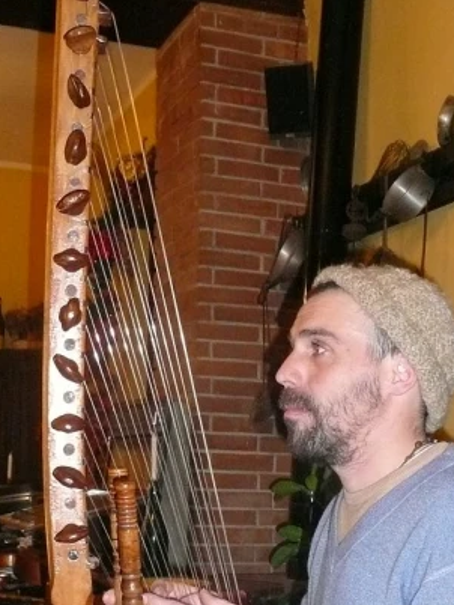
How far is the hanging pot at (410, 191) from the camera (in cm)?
293.8
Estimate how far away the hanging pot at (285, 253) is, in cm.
358.0
